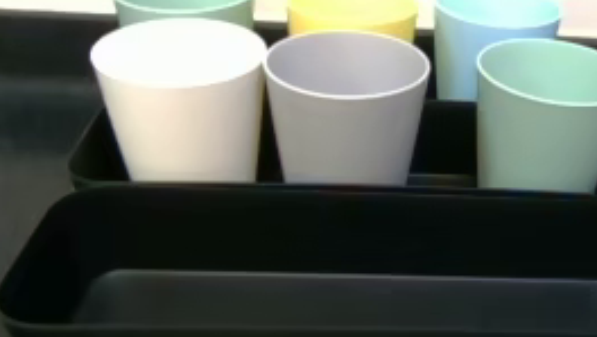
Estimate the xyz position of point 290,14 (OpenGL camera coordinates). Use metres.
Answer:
(-0.002, 0.090, -0.446)

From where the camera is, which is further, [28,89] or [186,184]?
[28,89]

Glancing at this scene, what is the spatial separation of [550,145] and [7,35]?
38.4 cm

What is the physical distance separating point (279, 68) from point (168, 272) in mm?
111

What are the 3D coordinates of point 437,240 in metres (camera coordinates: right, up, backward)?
(0.066, -0.034, -0.342)

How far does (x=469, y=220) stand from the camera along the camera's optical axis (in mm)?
336

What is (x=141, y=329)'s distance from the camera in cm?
27.3

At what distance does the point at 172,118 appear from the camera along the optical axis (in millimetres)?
336

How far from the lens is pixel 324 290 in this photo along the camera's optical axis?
0.348 meters

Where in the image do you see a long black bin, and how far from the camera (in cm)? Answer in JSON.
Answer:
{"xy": [353, 209], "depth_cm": 33.7}

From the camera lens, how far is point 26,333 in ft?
0.921

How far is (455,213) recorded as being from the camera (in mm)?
334

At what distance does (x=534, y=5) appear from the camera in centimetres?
45.1

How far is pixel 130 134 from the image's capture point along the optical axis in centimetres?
35.1

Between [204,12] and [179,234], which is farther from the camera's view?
[204,12]

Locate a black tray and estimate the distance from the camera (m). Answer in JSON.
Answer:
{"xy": [105, 154], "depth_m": 0.403}

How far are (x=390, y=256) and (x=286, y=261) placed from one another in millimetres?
49

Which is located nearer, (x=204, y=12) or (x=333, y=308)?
(x=333, y=308)

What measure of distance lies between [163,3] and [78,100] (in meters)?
0.094
